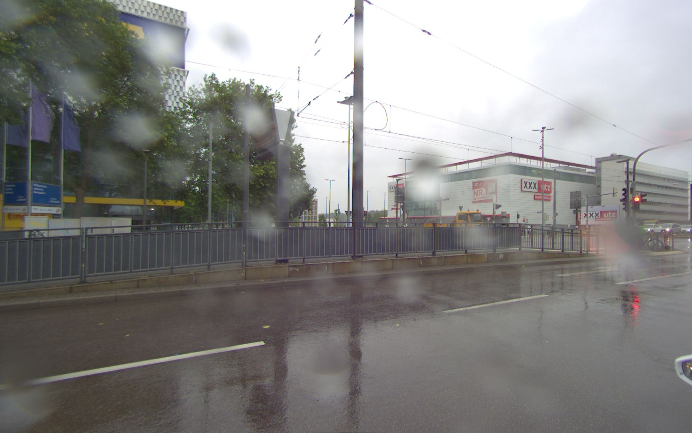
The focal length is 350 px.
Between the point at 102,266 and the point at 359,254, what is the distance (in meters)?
5.70

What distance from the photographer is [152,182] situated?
110ft

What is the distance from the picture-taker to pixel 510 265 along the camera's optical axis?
37.7 feet

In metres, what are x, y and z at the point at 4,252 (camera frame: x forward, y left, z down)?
(5.79, 5.61, 0.53)

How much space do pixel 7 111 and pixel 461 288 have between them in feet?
89.4

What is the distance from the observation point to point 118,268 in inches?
261

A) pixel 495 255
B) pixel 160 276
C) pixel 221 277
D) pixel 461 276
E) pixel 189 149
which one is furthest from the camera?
pixel 189 149

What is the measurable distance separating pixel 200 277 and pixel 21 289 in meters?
2.74

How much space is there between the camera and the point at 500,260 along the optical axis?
38.5ft

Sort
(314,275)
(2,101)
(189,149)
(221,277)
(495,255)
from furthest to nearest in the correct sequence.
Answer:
(189,149), (2,101), (495,255), (314,275), (221,277)

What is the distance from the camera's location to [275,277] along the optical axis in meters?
7.84

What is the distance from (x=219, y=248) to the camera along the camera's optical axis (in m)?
7.47

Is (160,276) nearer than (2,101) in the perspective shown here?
Yes

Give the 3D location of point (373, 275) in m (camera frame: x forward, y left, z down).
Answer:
(8.90, -0.61, 1.37)

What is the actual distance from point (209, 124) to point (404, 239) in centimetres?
583

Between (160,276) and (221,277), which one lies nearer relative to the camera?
(160,276)

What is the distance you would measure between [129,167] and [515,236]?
102 ft

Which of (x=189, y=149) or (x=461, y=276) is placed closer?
(x=461, y=276)

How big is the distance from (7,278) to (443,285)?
10.0m

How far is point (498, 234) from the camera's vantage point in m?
12.4

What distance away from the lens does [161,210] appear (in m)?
51.7

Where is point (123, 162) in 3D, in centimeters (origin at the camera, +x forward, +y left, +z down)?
(3048, 1933, -464)

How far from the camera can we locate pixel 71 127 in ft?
92.0
